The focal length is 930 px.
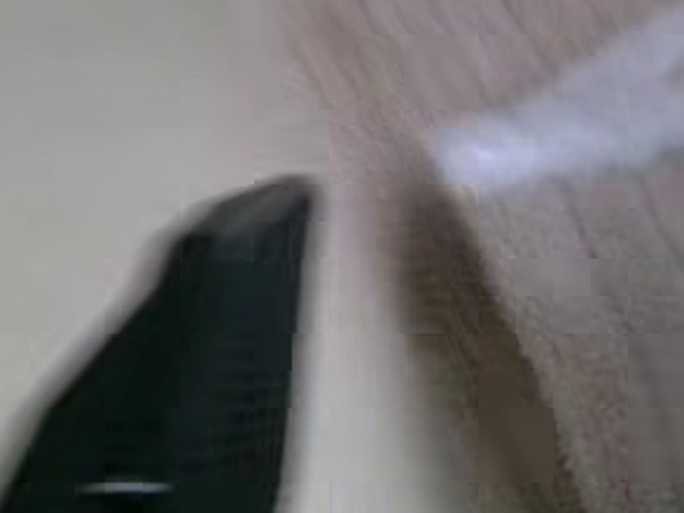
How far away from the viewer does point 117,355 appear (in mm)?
72

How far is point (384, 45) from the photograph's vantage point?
0.16 metres

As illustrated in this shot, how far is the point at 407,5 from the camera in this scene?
0.16m

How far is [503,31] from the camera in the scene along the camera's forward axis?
156 mm

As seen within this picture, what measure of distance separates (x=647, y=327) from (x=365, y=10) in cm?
7.4

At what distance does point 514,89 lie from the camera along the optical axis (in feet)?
0.49

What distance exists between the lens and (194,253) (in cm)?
7.9

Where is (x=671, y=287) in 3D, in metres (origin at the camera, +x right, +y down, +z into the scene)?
(0.045, 0.005, 0.124)

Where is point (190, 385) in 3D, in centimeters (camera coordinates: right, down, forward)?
(-1.0, 0.9, 6.9)

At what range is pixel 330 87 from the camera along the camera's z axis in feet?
0.50

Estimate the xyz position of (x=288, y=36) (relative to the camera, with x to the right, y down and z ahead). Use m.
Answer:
(-0.009, -0.038, 0.158)

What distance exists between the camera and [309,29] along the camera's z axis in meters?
0.16

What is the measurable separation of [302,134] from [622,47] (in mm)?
57

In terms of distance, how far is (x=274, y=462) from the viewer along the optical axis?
0.276 feet
